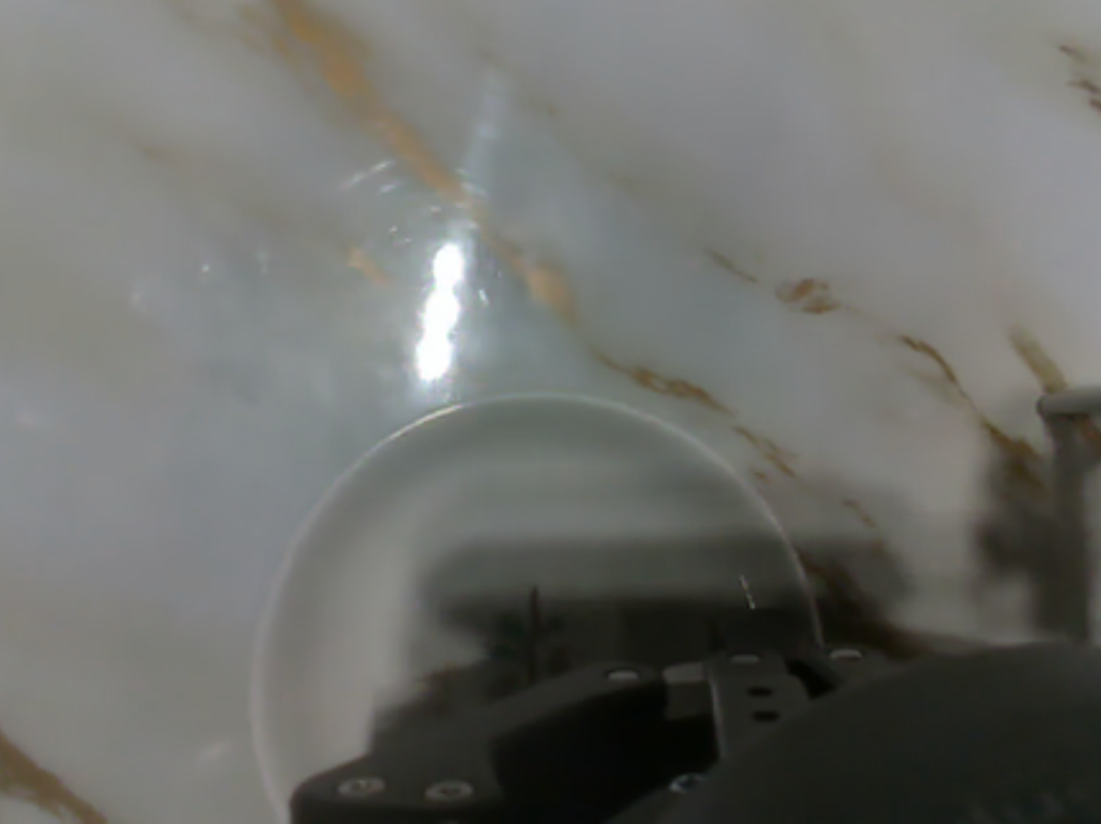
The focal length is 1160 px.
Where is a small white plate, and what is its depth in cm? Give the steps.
Location: (535, 504)
Edge pixels: (258, 649), (729, 473)
Size in the image = sqrt((729 - 258)**2 + (649 - 473)**2) = 503 px
Actual size ~ 9.6 cm
Distance from the camera = focal length * actual size / size in the image = 1160 * 9.6 / 503 = 22.1 cm
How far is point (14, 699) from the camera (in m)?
0.22
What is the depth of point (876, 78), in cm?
23.8
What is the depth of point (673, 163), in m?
0.23
